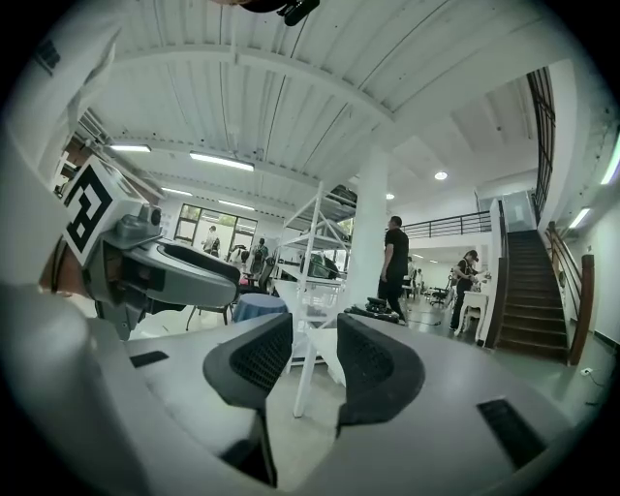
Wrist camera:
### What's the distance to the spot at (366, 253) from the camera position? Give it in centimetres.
135.9

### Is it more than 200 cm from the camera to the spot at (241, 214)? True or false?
true

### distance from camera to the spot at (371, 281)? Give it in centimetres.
134.6

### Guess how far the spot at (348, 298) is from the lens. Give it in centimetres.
137.1

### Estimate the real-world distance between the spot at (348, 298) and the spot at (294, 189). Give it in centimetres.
318.0

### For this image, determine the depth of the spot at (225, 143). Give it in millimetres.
2130

